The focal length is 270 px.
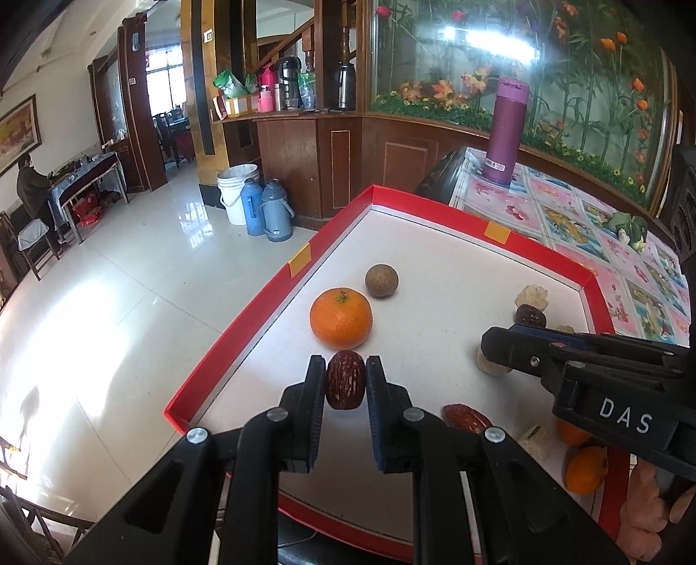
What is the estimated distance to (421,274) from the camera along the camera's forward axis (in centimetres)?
20.2

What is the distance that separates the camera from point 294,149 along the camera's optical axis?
1.31 m

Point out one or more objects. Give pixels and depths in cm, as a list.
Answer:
- brown round fruit (382, 280): 17.0 cm
- purple flask (507, 131): 35.0 cm
- wrinkled red date (346, 380): 10.9 cm
- patterned tablecloth (566, 213): 35.9 cm
- red-rimmed white tray (331, 226): 20.1 cm

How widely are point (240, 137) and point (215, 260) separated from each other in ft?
3.12

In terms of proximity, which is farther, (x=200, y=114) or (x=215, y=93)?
(x=200, y=114)

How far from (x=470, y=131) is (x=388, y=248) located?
1208 mm

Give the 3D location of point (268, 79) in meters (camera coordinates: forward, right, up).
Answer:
(1.263, -0.493, 1.378)

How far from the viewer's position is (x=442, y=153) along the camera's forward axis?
3.734 ft

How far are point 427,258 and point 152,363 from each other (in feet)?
4.04

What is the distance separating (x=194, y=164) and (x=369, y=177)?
303.7cm

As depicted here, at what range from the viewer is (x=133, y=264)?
1467 mm

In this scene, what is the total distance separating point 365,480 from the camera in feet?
0.34

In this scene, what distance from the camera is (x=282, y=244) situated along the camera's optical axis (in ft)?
5.08

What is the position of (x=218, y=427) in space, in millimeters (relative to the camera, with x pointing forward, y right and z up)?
(115, -65, -69)

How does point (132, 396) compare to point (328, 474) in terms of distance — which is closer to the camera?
point (328, 474)

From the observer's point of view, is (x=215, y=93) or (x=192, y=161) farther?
(x=192, y=161)

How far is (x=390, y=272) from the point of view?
0.17 m

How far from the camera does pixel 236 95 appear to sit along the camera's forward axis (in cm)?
124.5
